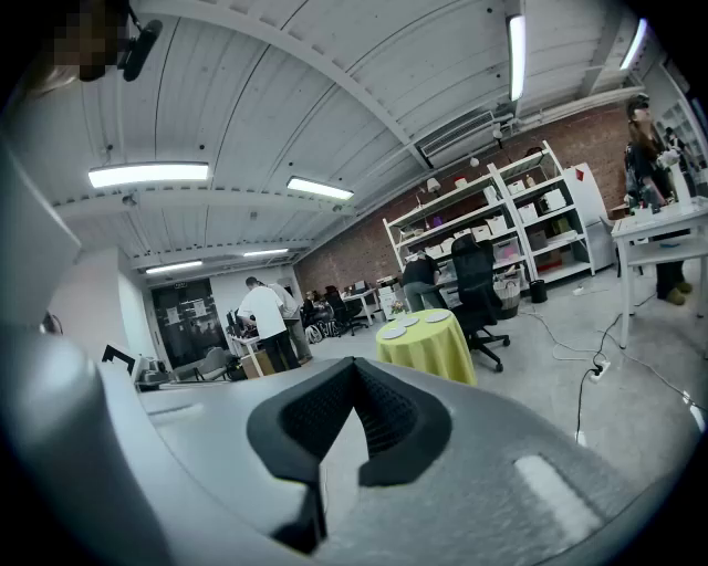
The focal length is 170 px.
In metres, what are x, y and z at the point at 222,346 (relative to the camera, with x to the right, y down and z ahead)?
(-3.928, 2.067, 4.032)

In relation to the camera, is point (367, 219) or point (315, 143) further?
point (367, 219)

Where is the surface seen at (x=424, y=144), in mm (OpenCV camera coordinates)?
(1078, -2072, 2096)

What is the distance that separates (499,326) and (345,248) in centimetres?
374.9

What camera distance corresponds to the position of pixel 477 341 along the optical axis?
1.27 meters

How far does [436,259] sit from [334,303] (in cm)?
221.5

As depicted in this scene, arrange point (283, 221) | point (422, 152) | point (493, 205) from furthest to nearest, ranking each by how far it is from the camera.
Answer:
point (283, 221) > point (422, 152) > point (493, 205)

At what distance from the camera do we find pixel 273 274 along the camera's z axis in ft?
18.21

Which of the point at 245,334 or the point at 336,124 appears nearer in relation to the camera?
the point at 336,124

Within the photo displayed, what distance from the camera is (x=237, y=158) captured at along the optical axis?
1.50 m

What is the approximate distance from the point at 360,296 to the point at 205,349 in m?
4.75

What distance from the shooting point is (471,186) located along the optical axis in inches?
79.56

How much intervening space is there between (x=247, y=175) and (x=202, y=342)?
15.651 ft

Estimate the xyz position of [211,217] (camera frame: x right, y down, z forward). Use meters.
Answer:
(-2.448, -1.031, 2.269)

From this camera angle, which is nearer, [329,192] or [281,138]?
[281,138]

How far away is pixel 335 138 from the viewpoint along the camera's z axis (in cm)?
178.7

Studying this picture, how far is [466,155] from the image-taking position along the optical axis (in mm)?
2248

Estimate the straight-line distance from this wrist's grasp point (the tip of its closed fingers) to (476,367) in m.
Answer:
1.61

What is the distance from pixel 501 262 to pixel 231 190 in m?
4.03

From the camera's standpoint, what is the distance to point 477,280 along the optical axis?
4.242 ft

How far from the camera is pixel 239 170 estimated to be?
5.573 ft

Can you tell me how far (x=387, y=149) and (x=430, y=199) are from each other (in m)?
1.26

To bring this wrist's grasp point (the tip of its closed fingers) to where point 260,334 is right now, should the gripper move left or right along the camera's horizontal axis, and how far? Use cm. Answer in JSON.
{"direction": "left", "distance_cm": 118.7}

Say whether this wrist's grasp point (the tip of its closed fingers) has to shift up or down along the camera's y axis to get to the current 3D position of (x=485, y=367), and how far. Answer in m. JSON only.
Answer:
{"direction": "down", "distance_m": 0.689}

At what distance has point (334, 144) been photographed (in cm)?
187.8

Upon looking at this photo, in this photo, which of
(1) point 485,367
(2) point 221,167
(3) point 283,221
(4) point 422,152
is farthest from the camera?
(3) point 283,221

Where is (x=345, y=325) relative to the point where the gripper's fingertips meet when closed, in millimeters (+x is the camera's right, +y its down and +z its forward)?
(-207, 1074, 3713)
